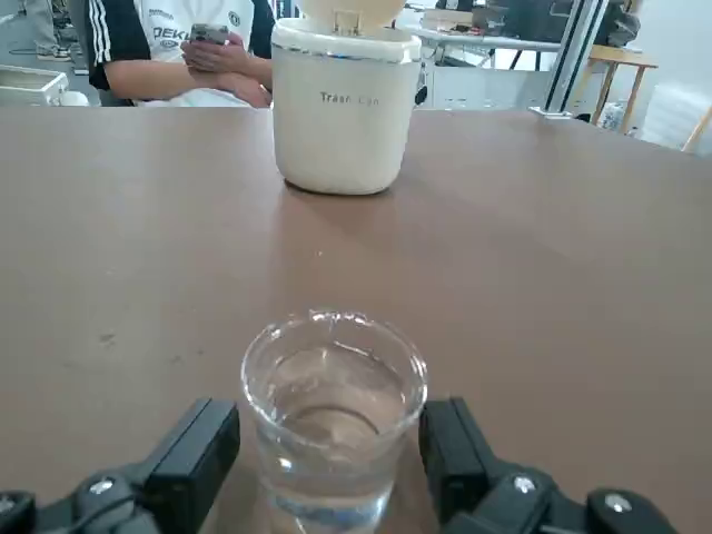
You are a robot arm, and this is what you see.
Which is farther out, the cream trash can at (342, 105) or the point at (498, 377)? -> cream trash can at (342, 105)
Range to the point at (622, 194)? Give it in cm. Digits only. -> 49
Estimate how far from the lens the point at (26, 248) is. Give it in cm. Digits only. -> 29
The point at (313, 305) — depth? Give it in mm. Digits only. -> 272
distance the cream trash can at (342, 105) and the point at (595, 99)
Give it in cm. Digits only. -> 308
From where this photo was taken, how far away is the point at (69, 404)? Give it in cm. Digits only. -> 20
